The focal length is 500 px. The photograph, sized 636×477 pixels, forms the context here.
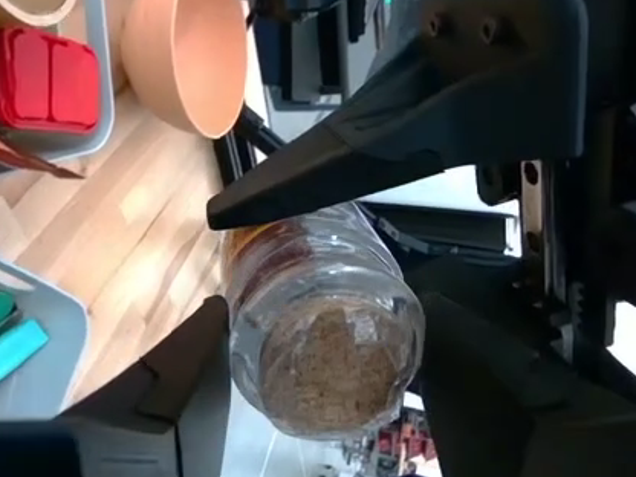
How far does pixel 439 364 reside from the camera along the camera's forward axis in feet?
0.29

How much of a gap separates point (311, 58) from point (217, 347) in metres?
1.72

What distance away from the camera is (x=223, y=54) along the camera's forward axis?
474 mm

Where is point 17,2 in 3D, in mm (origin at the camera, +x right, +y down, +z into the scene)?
(-112, -88, 173)

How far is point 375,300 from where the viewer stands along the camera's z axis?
0.290 feet

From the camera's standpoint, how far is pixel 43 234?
343 millimetres

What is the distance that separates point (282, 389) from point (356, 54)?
3.549 feet

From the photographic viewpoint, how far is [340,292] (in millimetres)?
87

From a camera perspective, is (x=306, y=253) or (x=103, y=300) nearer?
(x=306, y=253)

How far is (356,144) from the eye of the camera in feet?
0.34

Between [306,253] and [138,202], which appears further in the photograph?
[138,202]

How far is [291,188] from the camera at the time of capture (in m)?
0.11

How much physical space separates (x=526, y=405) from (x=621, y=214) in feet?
0.23

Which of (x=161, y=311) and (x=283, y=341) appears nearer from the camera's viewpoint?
(x=283, y=341)

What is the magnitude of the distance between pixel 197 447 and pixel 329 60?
1.02 metres

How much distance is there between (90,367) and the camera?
0.41 m

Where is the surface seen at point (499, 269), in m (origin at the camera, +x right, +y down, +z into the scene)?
(0.057, 0.010, 0.164)

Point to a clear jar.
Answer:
(318, 330)
